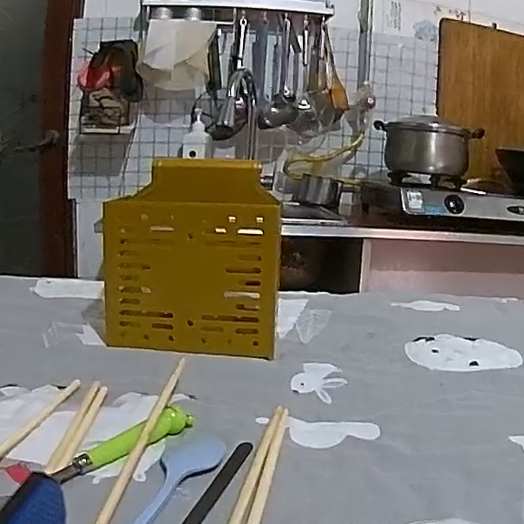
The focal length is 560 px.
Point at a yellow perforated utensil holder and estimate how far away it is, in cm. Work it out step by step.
Location: (192, 247)
Edges: (103, 252), (278, 260)
Apparent size = √((278 − 103)² + (260 − 252)²) = 175 px
Real size ≈ 15.0 cm
Depth = focal length × real size ÷ apparent size = 560 × 15.0 ÷ 175 = 48.0 cm
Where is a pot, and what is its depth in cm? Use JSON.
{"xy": [424, 145], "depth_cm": 144.4}
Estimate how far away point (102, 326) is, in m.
0.524
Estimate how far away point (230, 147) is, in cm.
168.4
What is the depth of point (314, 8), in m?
1.571
